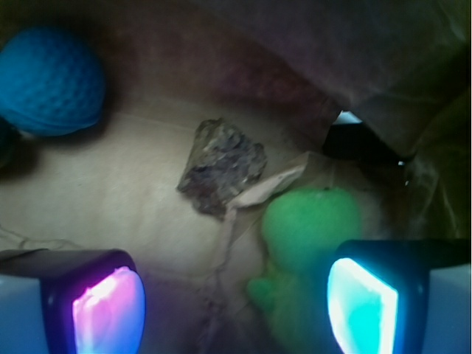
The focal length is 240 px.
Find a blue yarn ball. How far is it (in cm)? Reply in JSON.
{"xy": [51, 74], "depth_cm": 7.7}
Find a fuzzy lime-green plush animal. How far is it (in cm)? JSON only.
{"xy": [307, 221], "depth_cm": 7.8}
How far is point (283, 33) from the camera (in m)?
0.069
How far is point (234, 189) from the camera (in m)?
0.091
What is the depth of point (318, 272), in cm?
7.8
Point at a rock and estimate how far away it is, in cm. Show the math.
Location: (226, 162)
Opposite edges: (191, 150), (244, 188)
Apparent size = √((244 - 191)² + (188 - 150)²) = 65 px
Actual size ≈ 2.5 cm
Depth = focal length × actual size / apparent size = 240 × 2.5 / 65 = 9.2 cm
